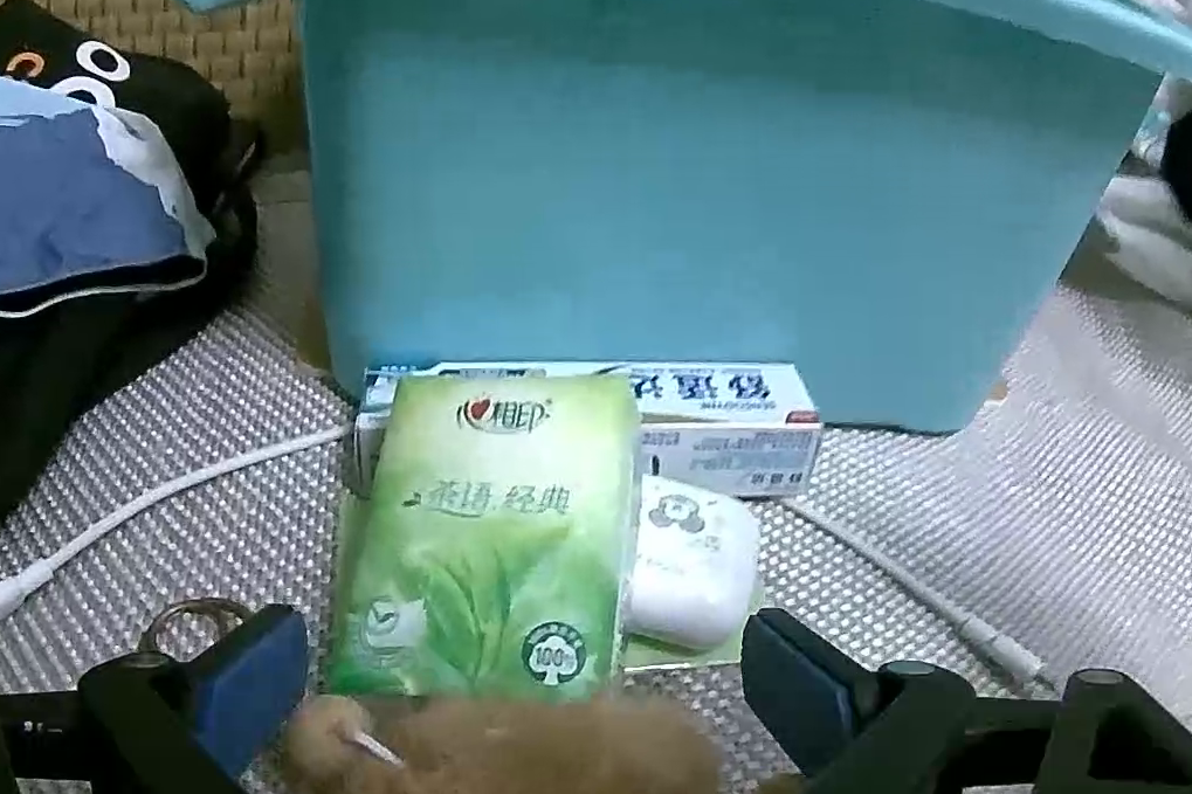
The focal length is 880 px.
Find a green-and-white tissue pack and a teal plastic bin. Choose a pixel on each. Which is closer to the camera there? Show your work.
Green-and-white tissue pack: pixel (491, 556), depth ≈ 16.3 cm
Teal plastic bin: pixel (628, 96), depth ≈ 18.5 cm
Comparison: 16.3 < 18.5
Closer: green-and-white tissue pack
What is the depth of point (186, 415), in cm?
24.7
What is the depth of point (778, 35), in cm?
17.3
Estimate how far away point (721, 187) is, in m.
0.20
